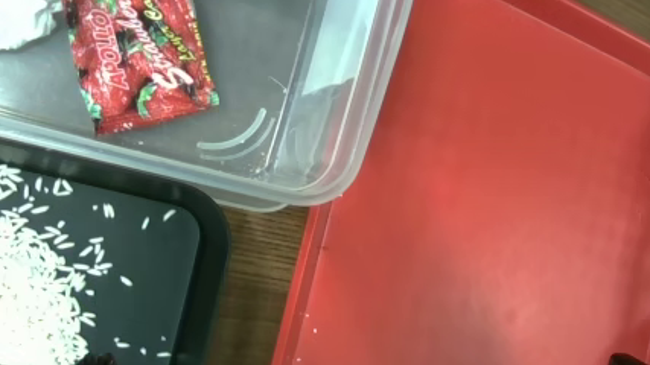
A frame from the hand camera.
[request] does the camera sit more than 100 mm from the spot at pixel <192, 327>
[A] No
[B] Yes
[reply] [B] Yes
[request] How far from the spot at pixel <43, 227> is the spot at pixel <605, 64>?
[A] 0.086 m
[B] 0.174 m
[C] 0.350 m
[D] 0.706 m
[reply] [C] 0.350 m
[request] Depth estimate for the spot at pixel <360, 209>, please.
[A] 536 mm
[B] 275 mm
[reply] [B] 275 mm
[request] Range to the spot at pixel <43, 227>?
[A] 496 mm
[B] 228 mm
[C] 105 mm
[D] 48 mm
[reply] [B] 228 mm
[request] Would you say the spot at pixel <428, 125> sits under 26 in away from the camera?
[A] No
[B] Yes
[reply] [B] Yes
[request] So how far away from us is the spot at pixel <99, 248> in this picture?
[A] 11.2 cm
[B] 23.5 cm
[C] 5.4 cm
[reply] [B] 23.5 cm
